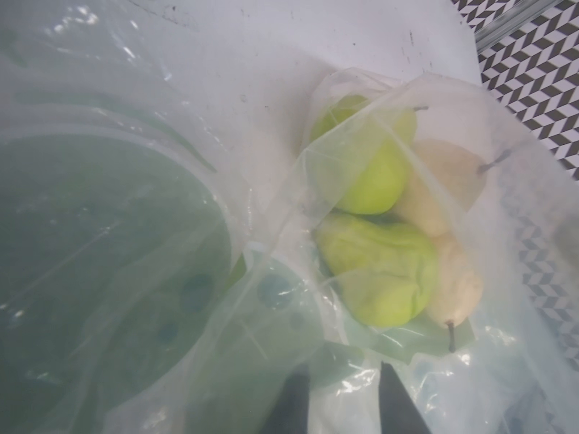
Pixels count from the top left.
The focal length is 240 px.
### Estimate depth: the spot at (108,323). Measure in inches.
4.4 inches

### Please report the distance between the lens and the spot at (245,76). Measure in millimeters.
170 millimeters

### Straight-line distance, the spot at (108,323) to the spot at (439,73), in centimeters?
52.3 centimeters

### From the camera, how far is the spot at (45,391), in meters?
0.100 meters

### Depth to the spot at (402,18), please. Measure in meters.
0.336 meters

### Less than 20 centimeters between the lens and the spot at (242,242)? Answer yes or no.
Yes

